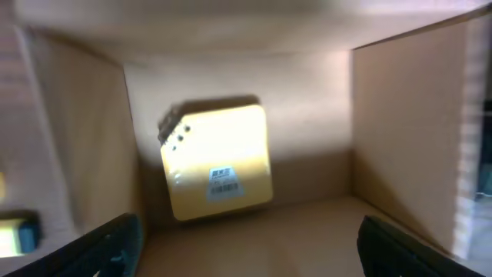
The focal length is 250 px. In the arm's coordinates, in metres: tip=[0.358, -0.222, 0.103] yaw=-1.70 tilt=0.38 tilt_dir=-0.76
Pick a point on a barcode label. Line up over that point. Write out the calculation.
Barcode label: pixel (224, 185)
Going straight down, the gripper lands at: (216, 163)
Offset right in the picture: about 0.006 m
Offset up in the picture: about -0.017 m
Picture right, in the arm's axes = (cos(yaw), sin(yaw)) = (cos(-1.70), sin(-1.70)) = (-0.129, -0.992)
Picture up, in the arm's axes = (-sin(yaw), cos(yaw)) = (0.992, -0.129)
Move = offset right * picture right + offset up * picture up = 0.006 * (-0.129, -0.992) + (-0.017) * (0.992, -0.129) = (-0.018, -0.004) m
Target = tip + move = (0.358, -0.222) + (-0.018, -0.004) = (0.340, -0.226) m
Length of the move = sqrt((-0.018)^2 + (-0.004)^2) = 0.018 m
Lined up before moving (within 0.02 m)? 0.018 < 0.02, so yes
